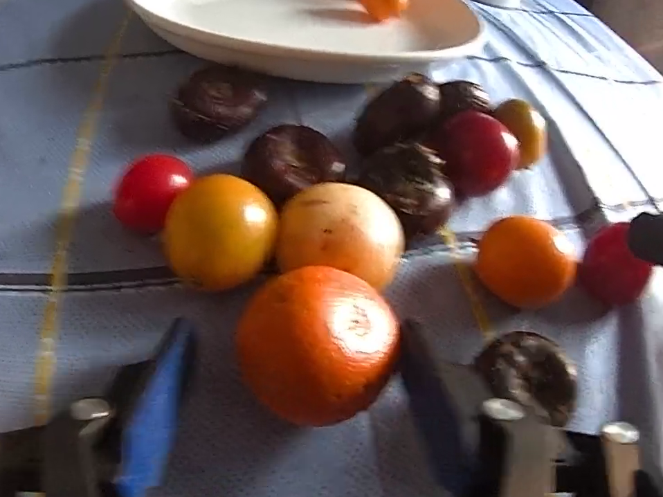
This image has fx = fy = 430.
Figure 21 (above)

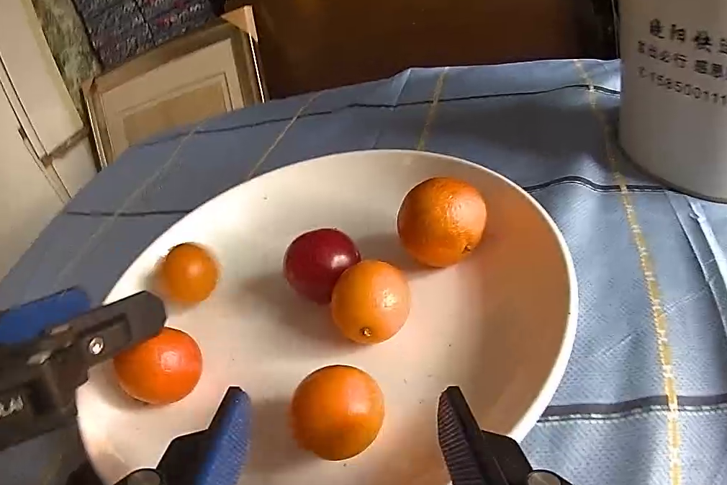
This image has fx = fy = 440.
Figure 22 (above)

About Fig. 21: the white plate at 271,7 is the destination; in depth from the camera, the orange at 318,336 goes farther
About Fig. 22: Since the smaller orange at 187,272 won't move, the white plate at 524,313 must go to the left in the image to meet it.
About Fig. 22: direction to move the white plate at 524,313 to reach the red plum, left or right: left
